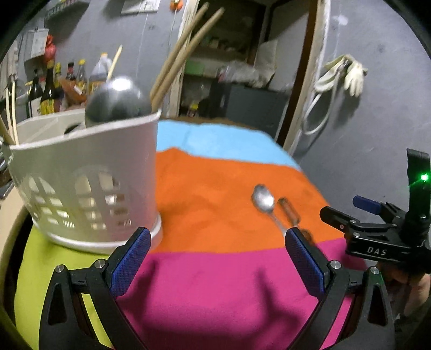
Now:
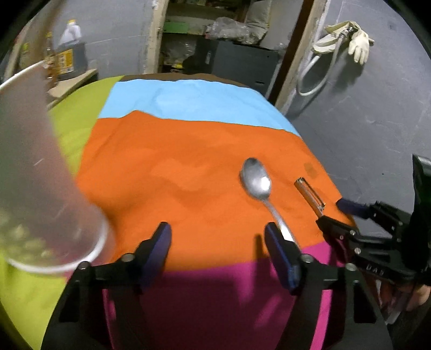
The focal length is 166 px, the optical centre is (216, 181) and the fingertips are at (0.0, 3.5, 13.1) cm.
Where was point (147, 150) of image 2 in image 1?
[183, 178]
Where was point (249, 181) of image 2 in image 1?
[258, 200]
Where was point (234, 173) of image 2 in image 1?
[248, 195]
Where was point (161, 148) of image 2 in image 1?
[194, 177]
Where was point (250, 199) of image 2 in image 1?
[259, 212]
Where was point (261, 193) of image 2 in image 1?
[267, 208]
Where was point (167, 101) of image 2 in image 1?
[195, 142]
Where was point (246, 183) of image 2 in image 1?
[256, 202]
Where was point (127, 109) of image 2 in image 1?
[166, 145]
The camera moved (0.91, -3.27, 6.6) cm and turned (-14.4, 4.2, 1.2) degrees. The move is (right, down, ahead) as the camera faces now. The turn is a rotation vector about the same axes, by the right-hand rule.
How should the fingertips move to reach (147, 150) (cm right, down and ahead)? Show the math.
Same point in image 1: (183, 178)
Lens distortion: too large to triangulate
Estimated depth ≈ 16.8 cm
Right of the camera ≈ -7.5 cm
Down from the camera ≈ -3.4 cm
Offset = (right, down, depth) - fingertips = (-7.5, -3.4, 16.8) - (0.0, 3.5, 13.1) = (-7.5, -6.9, 3.7) cm
Is that point where the fingertips would close? no
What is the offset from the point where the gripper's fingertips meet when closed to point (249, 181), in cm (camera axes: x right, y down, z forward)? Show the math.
Same point in image 1: (258, 200)
Lens distortion: small
Corrected for the turn = (258, 200) rotated by (14.4, -4.2, -1.2) degrees = (245, 157)
Parallax in y = 157 - 181 = -24 px
Pixels from centre = 157 - 181 = -24 px
Depth = (focal length · move down - pixels from centre · move ahead) / parallax = (166 · (-3.27) - (-24) · 6.6) / (-24) = (-542.82 - (-158.4)) / (-24) = -384.42 / (-24) = 16.0 cm
Right of the camera = (x - centre x) · depth / focal length = (249 - 216) · 16.0 / 166 = 3.2 cm
Down from the camera = (y - centre y) · depth / focal length = (181 - 181) · 16.0 / 166 = 0.0 cm
Offset = (right, down, depth) - fingertips = (3.2, 0.0, 16.0) - (0.0, 3.5, 13.1) = (3.2, -3.5, 2.9) cm
Is that point where the fingertips would close? no
